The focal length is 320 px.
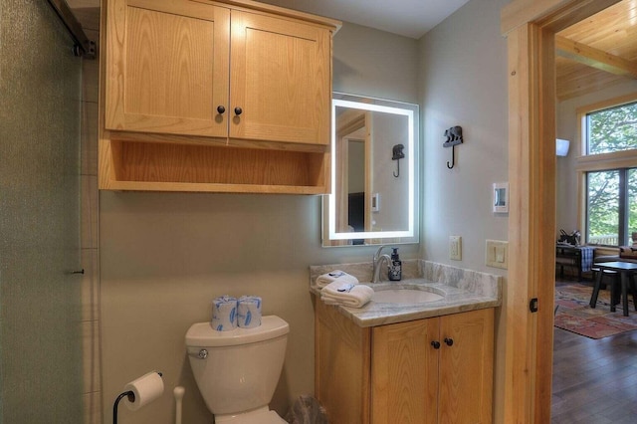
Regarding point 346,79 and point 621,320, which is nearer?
point 346,79

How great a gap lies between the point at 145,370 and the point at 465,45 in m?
2.16

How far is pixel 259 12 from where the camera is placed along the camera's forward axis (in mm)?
1306

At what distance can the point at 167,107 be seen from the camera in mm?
1193

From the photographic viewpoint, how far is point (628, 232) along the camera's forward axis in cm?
498

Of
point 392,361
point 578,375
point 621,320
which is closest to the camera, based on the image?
point 392,361

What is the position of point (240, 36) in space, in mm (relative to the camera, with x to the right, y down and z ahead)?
(-310, -696, 1276)

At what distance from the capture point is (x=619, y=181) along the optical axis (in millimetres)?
5047

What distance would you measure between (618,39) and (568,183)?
3434 millimetres

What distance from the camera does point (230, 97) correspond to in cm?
126

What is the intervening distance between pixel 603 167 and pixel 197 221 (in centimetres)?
634

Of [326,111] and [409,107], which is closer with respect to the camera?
[326,111]

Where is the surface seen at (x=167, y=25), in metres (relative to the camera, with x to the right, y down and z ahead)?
(-0.56, -0.69, 1.19)

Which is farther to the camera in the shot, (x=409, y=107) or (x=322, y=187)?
(x=409, y=107)

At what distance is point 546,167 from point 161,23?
1.60 m

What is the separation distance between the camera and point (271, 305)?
1.61 m

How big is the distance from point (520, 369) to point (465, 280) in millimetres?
427

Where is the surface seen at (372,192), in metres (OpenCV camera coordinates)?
(0.31, -0.11, 1.84)

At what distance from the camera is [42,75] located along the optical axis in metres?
1.00

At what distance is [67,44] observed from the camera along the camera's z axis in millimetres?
1175

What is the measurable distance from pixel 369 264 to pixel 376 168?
1.79ft

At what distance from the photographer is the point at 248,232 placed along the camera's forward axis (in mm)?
1569

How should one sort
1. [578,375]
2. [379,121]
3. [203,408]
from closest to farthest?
[203,408], [379,121], [578,375]
